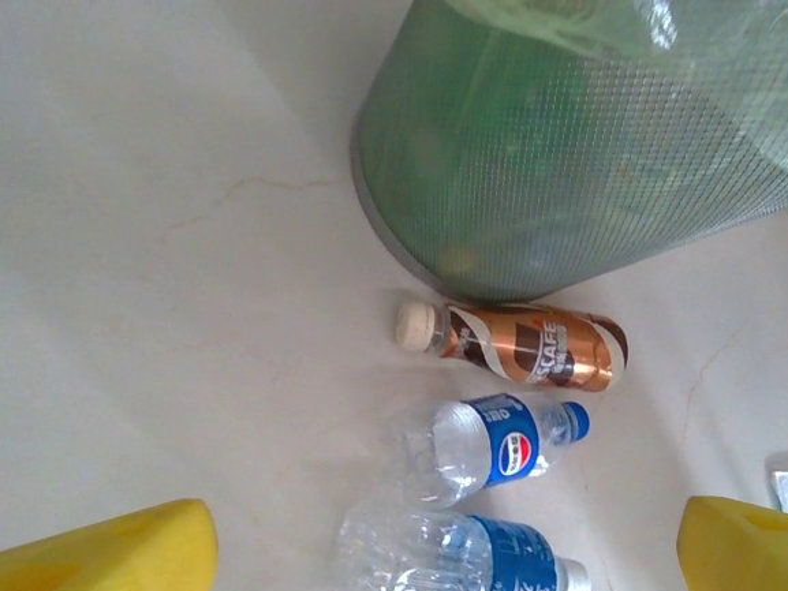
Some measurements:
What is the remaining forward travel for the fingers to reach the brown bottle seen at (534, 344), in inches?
9.9in
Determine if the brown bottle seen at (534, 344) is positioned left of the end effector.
nope
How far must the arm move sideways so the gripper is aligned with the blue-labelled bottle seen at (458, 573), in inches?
right by 0.3in
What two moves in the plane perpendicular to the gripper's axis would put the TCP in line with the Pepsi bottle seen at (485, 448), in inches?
right by 1.0in, down by 5.0in
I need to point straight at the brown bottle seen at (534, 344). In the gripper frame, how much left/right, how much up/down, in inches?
right by 2.4in, down by 3.7in
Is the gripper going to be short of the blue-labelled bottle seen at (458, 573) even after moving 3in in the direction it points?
yep
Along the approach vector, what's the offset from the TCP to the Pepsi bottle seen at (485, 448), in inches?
7.2in
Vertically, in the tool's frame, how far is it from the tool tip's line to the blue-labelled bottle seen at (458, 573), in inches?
down by 6.8in
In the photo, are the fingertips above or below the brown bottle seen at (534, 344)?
below
